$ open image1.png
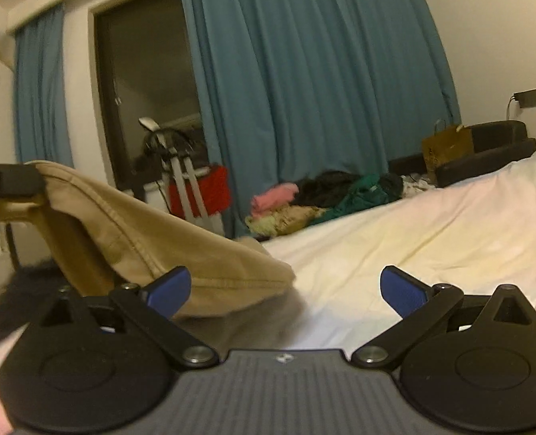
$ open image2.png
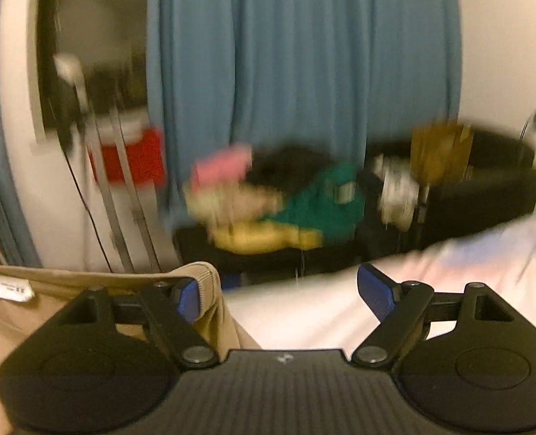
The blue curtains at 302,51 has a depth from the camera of 3.8 feet.
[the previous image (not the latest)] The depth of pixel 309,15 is 4.8 feet.
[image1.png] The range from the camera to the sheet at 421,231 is 1.6 feet.
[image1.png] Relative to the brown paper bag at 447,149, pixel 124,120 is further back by 1.3 feet.
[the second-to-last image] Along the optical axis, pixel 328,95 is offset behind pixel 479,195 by 3.5 feet.
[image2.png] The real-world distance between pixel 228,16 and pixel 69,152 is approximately 3.5 feet.
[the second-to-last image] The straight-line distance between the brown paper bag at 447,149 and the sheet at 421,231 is 3.9 feet.
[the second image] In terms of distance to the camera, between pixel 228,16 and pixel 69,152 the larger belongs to pixel 69,152.
